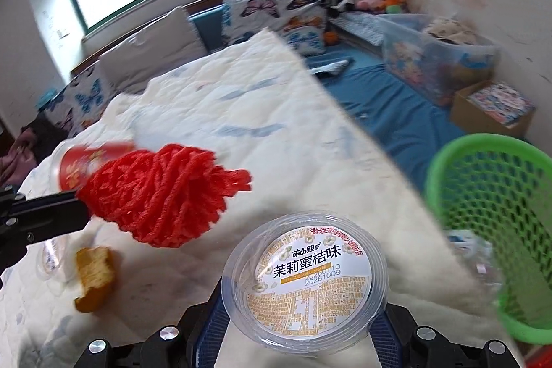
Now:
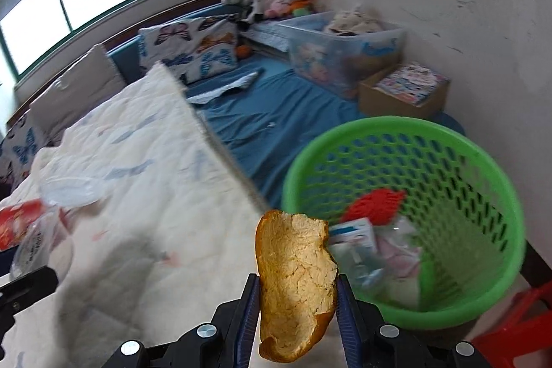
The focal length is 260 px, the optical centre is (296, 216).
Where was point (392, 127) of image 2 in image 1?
[508, 147]
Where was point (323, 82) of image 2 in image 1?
[416, 84]
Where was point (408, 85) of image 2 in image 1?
[498, 105]
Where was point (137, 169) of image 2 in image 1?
[260, 131]
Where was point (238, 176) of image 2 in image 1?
[392, 164]
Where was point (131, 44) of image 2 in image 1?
[215, 12]
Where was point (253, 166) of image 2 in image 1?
hidden
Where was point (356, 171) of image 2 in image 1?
[469, 182]
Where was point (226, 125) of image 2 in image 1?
hidden
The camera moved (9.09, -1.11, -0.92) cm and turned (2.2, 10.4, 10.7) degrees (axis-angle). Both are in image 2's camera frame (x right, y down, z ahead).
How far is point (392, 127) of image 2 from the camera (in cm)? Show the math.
Match in image 1: (508, 147)
Lens distortion: too large to triangulate
Depth ≈ 31.6 cm
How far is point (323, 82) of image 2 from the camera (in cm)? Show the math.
Match in image 1: (416, 84)
Lens distortion: too large to triangulate
Depth ≈ 86.3 cm
